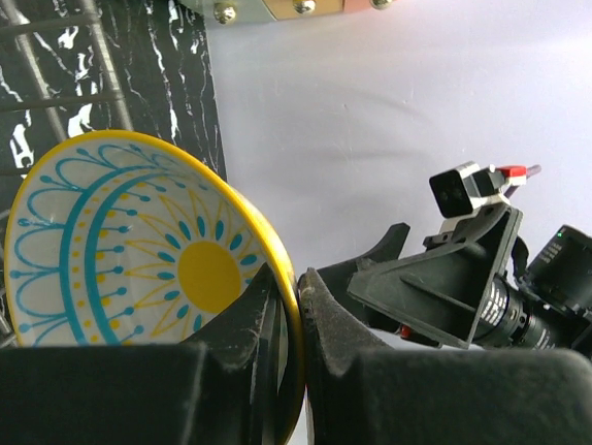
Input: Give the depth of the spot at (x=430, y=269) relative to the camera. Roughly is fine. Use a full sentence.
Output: The spot at (x=430, y=269) lies at roughly 26 centimeters from the camera.
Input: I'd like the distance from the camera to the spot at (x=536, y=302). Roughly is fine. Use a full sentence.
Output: Along the camera's viewing axis, the spot at (x=536, y=302) is 32 centimeters out.
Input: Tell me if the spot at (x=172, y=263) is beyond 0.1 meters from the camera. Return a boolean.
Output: True
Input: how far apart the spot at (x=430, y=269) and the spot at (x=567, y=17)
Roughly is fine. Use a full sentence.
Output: Between the spot at (x=430, y=269) and the spot at (x=567, y=17), the distance is 39 centimeters.
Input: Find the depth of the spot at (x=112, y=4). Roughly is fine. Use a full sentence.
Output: In camera coordinates, the spot at (x=112, y=4) has a depth of 31 centimeters.
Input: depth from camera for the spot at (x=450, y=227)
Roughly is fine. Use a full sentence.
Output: From the viewpoint of this photo, the spot at (x=450, y=227) is 35 centimeters away.
